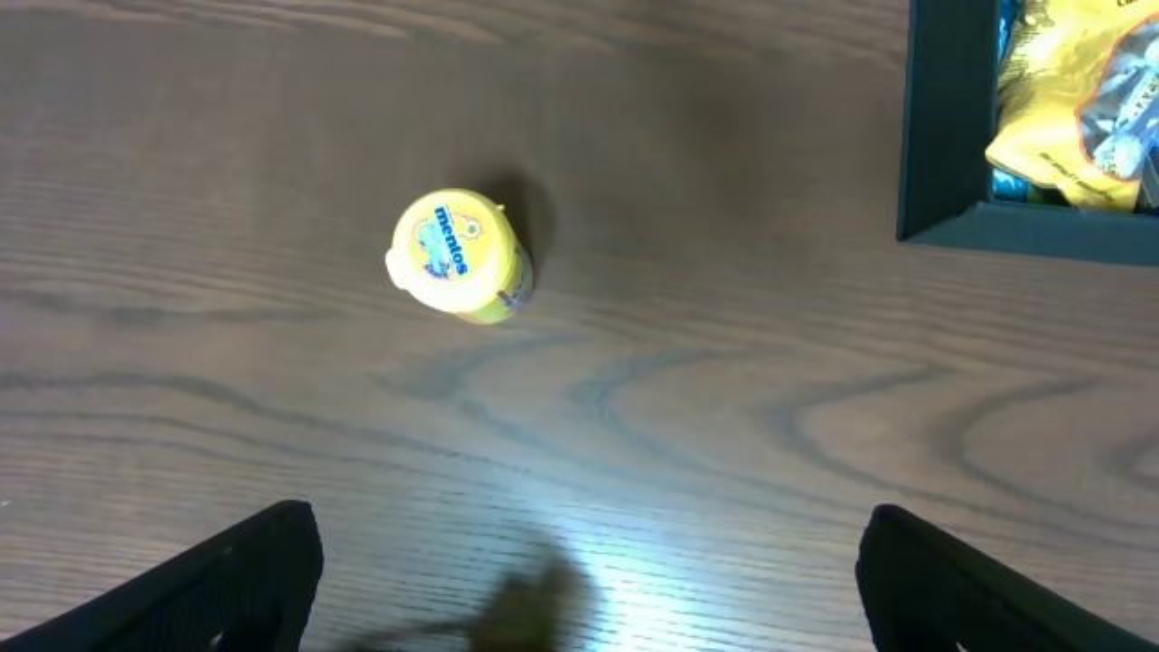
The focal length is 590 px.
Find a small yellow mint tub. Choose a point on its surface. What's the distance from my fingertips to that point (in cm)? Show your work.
Where the fingertips would meet: pixel (577, 535), depth ≈ 9.5 cm
Small yellow mint tub: pixel (457, 256), depth ≈ 26.2 cm
Forward = object depth - fingertip depth = 26.2 - 9.5 = 16.7 cm
Right of the fingertips ≈ -5.5 cm
Down from the fingertips ≈ -6.5 cm
Distance = √(forward² + right² + down²) = √(16.7² + (-5.5)² + (-6.5)²) = 18.7 cm
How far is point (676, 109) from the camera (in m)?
0.361
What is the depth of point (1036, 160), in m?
0.266
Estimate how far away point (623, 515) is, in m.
0.339
